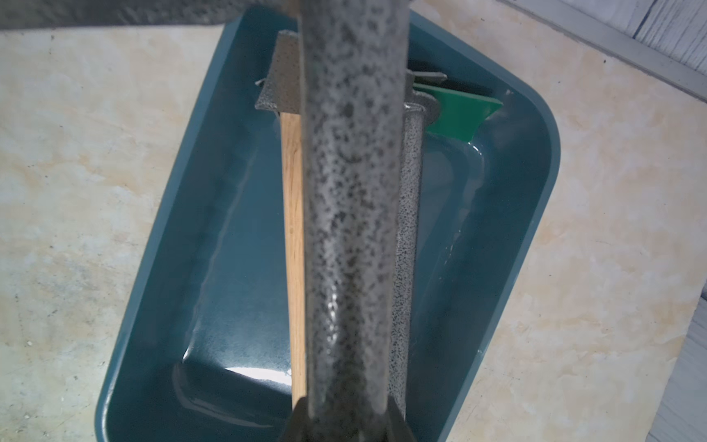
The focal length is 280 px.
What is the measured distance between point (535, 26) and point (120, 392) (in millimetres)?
455

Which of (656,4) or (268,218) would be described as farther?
(656,4)

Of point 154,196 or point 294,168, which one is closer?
point 294,168

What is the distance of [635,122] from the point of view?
30.8 centimetres

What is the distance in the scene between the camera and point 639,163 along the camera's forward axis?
310mm

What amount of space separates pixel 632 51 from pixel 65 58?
0.530 meters

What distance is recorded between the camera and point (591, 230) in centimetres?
30.5

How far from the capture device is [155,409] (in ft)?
0.687

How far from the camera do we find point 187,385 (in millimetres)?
238

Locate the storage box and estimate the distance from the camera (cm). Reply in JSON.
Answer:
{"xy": [232, 246], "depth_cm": 24.6}

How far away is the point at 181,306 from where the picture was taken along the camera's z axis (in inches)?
8.93

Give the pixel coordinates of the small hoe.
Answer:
[355, 196]

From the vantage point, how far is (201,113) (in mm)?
169

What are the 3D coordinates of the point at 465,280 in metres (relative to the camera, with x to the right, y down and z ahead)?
(0.101, 0.051, 0.249)

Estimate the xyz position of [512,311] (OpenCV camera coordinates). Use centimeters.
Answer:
(17.1, 9.2, 29.5)

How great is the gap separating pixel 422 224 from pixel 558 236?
0.154 meters

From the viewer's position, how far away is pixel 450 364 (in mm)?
228

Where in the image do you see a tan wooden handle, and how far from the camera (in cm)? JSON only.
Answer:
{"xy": [292, 238], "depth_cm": 20.6}

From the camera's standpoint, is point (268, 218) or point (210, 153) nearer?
point (210, 153)
